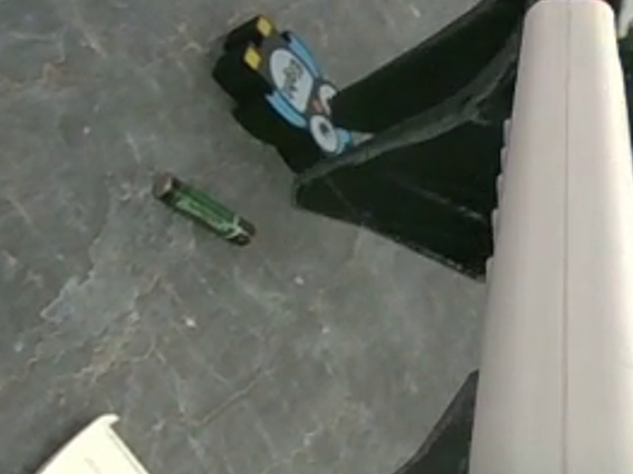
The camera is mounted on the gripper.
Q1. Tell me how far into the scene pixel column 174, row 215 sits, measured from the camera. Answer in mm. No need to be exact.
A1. 412 mm

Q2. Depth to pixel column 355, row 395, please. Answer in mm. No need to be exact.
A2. 457 mm

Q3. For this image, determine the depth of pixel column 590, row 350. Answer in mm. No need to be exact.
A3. 98 mm

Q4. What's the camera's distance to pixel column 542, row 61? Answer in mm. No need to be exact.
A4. 155 mm

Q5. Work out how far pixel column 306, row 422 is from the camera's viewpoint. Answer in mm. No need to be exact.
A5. 425 mm

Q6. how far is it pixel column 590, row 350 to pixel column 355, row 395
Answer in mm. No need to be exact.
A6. 364 mm

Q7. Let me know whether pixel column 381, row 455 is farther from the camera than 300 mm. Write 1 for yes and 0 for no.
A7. 1

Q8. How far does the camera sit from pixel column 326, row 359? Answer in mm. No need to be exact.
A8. 449 mm

